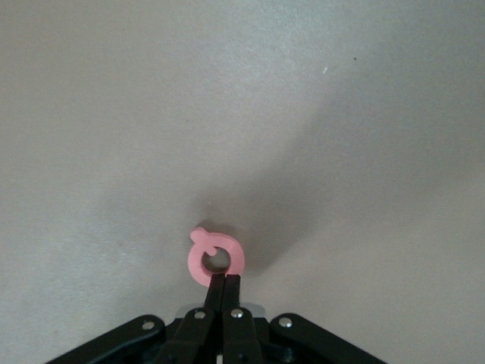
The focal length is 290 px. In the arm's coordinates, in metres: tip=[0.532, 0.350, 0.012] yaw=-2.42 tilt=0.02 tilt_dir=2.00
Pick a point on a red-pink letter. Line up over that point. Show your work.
Red-pink letter: at (214, 258)
Where the gripper would land: (226, 278)
Gap right in the picture ≈ -0.007 m
Gap up in the picture ≈ 0.013 m
Picture right, in the arm's axes = (cos(yaw), sin(yaw)) = (cos(-2.42), sin(-2.42)) = (-0.751, -0.661)
Picture up, in the arm's axes = (-sin(yaw), cos(yaw)) = (0.661, -0.751)
Move = gap right × picture right + gap up × picture up = -0.007 × (-0.751, -0.661) + 0.013 × (0.661, -0.751) = (0.014, -0.005) m
Goal = tip + move = (0.532, 0.350) + (0.014, -0.005) = (0.546, 0.345) m
Length of the move = √(0.014² + (-0.005)²) = 0.015 m
Already lined up (within 0.02 m)? 0.015 < 0.02, so yes
